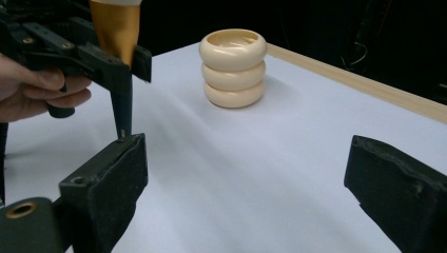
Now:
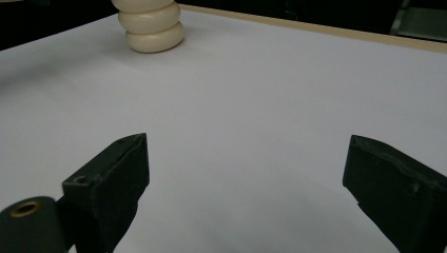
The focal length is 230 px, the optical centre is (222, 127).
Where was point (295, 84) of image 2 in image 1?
hidden
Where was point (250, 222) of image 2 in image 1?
out of view
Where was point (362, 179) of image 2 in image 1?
on the gripper
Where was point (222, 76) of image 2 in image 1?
[307, 163]
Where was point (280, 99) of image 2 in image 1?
hidden
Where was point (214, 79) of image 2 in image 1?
[297, 166]
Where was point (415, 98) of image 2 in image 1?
out of view
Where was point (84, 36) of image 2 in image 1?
[160, 68]
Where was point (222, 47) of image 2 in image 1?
[305, 117]
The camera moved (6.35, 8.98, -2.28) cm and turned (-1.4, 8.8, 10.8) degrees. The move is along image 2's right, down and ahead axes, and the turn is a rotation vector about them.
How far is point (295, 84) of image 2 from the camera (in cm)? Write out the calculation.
In image 1: hidden, so can't triangulate
Depth ≈ 28.0 cm
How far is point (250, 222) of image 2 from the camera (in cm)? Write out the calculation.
In image 1: out of view, so can't triangulate
Depth ≈ 16.0 cm
